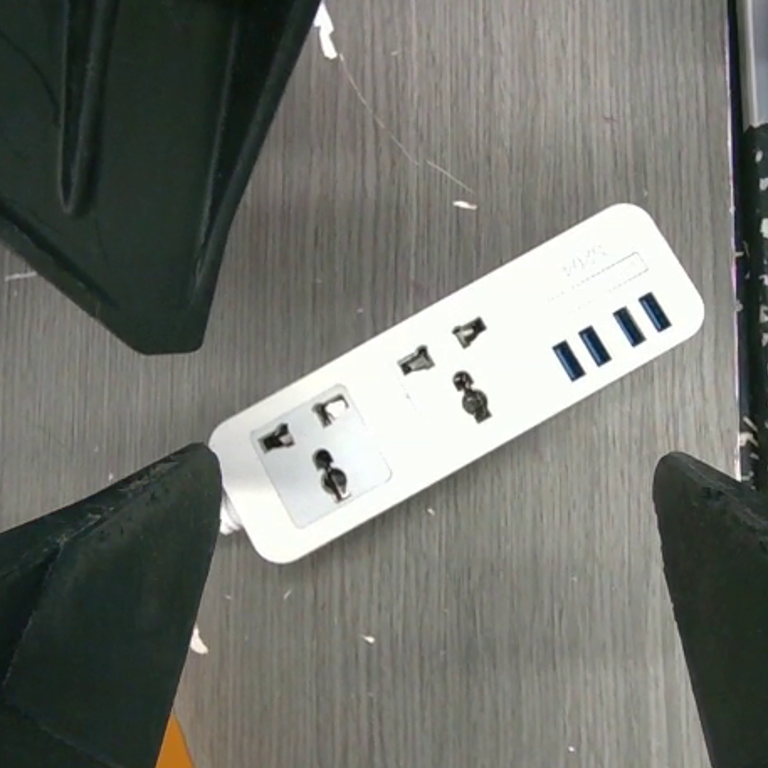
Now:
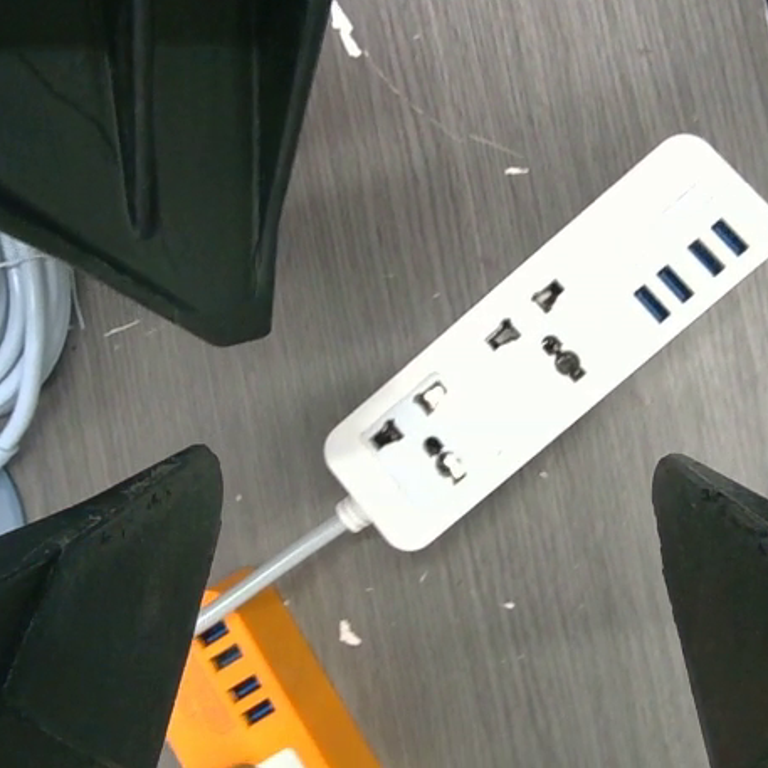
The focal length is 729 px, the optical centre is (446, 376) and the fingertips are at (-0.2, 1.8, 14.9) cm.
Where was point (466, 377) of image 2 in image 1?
[371, 395]
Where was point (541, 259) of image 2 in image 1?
[470, 295]
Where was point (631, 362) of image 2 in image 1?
[537, 413]
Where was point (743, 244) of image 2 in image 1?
[666, 321]
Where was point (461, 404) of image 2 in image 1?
[360, 422]
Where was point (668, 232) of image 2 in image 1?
[597, 294]
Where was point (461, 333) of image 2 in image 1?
[375, 350]
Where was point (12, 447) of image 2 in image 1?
out of view
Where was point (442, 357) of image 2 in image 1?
[352, 370]
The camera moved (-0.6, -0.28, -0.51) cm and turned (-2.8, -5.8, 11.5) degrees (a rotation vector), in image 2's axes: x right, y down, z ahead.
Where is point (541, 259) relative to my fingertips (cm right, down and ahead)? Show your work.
Match in image 1: (470, 295)
Lens distortion: small
Without the rotation = (470, 295) rotated by (2.8, 5.8, -11.5) degrees = (524, 248)
Parallax in x = 524 - 541 = -17 px
Pixels from centre = 524 - 446 = 78 px
Depth = (focal length × move right - pixels from centre × move ahead) / parallax = (729 × (-0.6) - 78 × (-0.51)) / (-17) = (-437.4 - (-39.78)) / (-17) = -397.62 / (-17) = 23.4 cm
Right of the camera = (x - centre x) × depth / focal length = (541 - 446) × 23.4 / 729 = 3.0 cm
Down from the camera = (y - centre y) × depth / focal length = (259 - 376) × 23.4 / 729 = -3.8 cm
Offset = (right, down, depth) - fingertips = (3.0, -3.8, 23.4) - (-0.2, 1.8, 14.9) = (3.2, -5.6, 8.5) cm
Between the fingers? no
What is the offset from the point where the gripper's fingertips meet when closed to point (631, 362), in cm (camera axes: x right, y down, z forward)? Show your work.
Match in image 1: (537, 413)
Lens distortion: small
Without the rotation = (537, 413) rotated by (2.8, 5.8, -11.5) degrees = (615, 351)
Parallax in x = 615 - 631 = -16 px
Pixels from centre = 615 - 446 = 169 px
Depth = (focal length × move right - pixels from centre × move ahead) / parallax = (729 × (-0.6) - 169 × (-0.51)) / (-16) = (-437.4 - (-86.19)) / (-16) = -351.21 / (-16) = 22.0 cm
Right of the camera = (x - centre x) × depth / focal length = (631 - 446) × 22.0 / 729 = 5.6 cm
Down from the camera = (y - centre y) × depth / focal length = (362 - 376) × 22.0 / 729 = -0.4 cm
Offset = (right, down, depth) - fingertips = (5.6, -0.4, 22.0) - (-0.2, 1.8, 14.9) = (5.8, -2.2, 7.1) cm
Between the fingers? no
